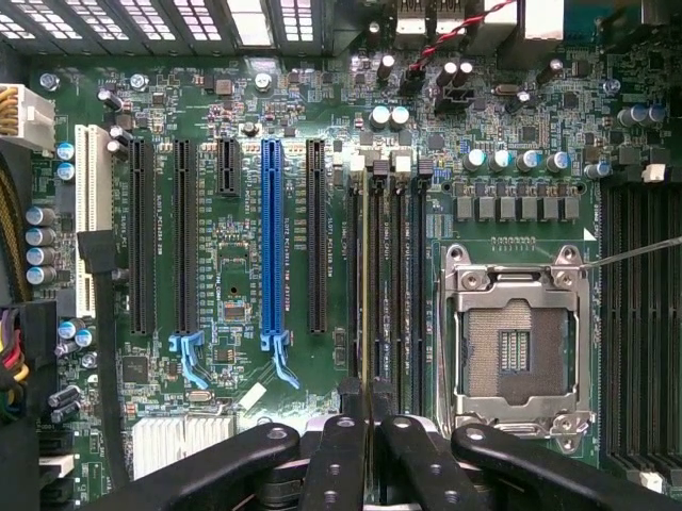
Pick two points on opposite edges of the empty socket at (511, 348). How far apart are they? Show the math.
True size ≈ 6.9 cm
Edges: (453, 347), (590, 350)
Apparent size = √((590 - 453)² + (350 - 347)²) = 137 px
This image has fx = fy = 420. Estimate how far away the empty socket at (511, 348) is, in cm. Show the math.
Distance = focal length · true size / apparent size = 420 · 6.9 / 137 = 21.2 cm
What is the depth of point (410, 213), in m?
0.20
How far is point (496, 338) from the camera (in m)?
0.20
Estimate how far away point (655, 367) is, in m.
0.20
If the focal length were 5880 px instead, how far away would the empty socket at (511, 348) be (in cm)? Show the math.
Distance = focal length · true size / apparent size = 5880 · 6.9 / 137 = 296.1 cm
